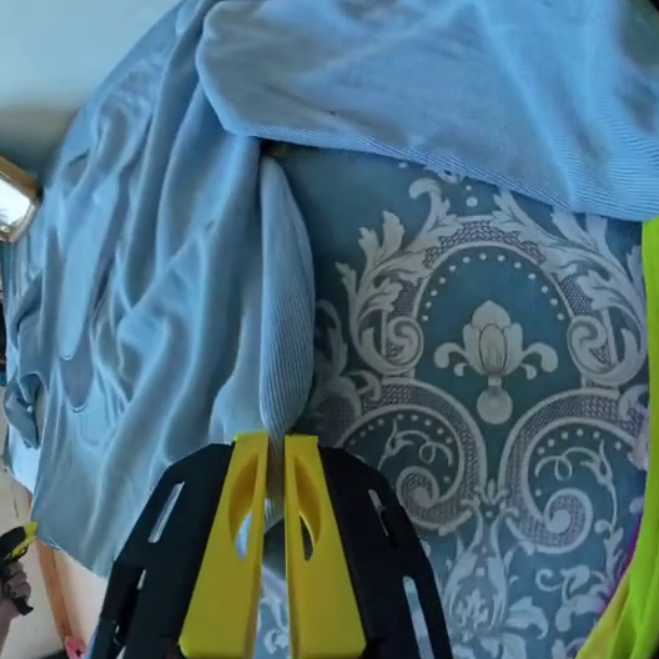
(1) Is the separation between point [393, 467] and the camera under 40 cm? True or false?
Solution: true
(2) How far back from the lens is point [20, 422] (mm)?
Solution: 712
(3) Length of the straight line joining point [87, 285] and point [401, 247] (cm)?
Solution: 57.9
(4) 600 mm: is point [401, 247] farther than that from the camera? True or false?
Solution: false
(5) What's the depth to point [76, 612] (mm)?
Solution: 2190
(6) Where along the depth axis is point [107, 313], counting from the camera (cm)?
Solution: 49.7
